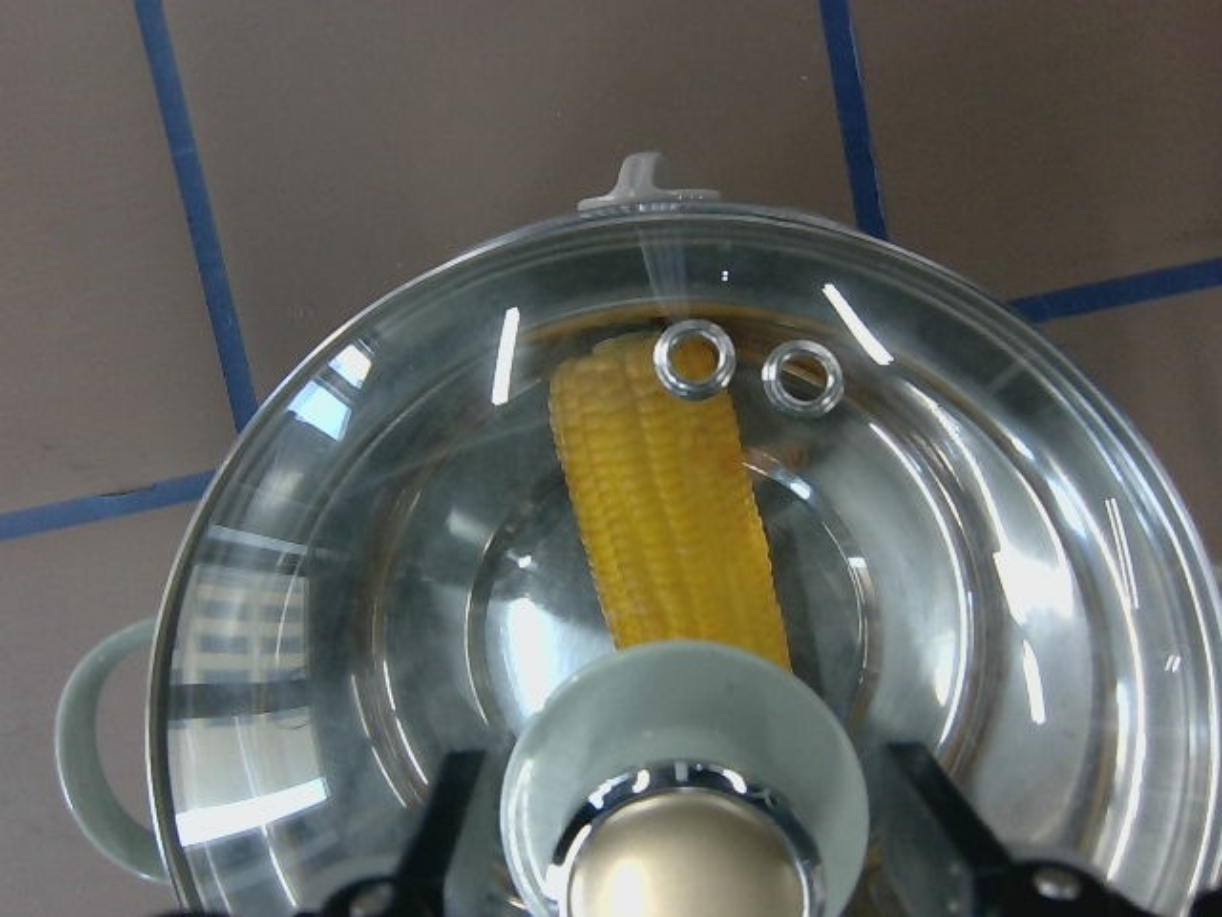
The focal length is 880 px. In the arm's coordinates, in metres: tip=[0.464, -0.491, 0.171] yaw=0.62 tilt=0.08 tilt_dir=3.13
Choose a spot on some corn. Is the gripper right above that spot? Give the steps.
Corn: at (659, 486)
Going straight down, the gripper lands at: (682, 784)
Error right in the image ≈ -0.005 m
Error up in the image ≈ 0.049 m
Image right, in the arm's axes = (cos(yaw), sin(yaw)) = (cos(0.62), sin(0.62)) = (0.814, 0.581)
Image up, in the arm's axes = (-sin(yaw), cos(yaw)) = (-0.581, 0.814)
Move = error right × image right + error up × image up = -0.005 × (0.814, 0.581) + 0.049 × (-0.581, 0.814) = (-0.033, 0.037) m
Target = tip + move = (0.464, -0.491) + (-0.033, 0.037) = (0.431, -0.454) m
Length of the move = √((-0.033)² + 0.037²) = 0.050 m
Lined up (within 0.02 m)? 0.050 ≥ 0.02, so no
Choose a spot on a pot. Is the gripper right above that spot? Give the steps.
Pot: at (350, 505)
Going straight down, the gripper lands at: (682, 784)
Error right in the image ≈ -0.082 m
Error up in the image ≈ 0.046 m
Image right, in the arm's axes = (cos(yaw), sin(yaw)) = (cos(0.62), sin(0.62)) = (0.814, 0.581)
Image up, in the arm's axes = (-sin(yaw), cos(yaw)) = (-0.581, 0.814)
Move = error right × image right + error up × image up = -0.082 × (0.814, 0.581) + 0.046 × (-0.581, 0.814) = (-0.093, -0.010) m
Target = tip + move = (0.464, -0.491) + (-0.093, -0.010) = (0.371, -0.501) m
Length of the move = √((-0.093)² + (-0.010)²) = 0.094 m
Lined up (within 0.02 m)? 0.094 ≥ 0.02, so no
